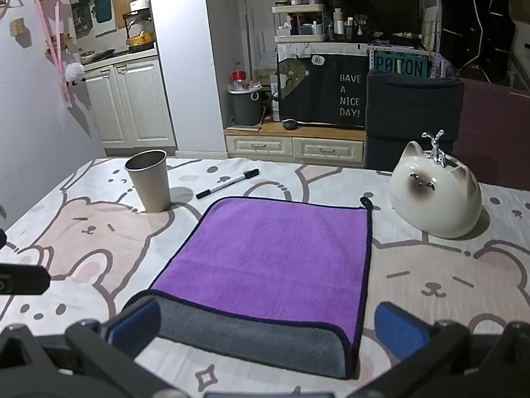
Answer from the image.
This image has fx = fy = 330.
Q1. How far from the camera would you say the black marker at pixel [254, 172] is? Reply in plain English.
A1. Depth: 0.713 m.

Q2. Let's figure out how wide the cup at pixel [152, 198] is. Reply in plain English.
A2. Around 0.067 m, I'd say.

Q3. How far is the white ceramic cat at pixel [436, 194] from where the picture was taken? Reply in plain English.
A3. Maybe 0.468 m.

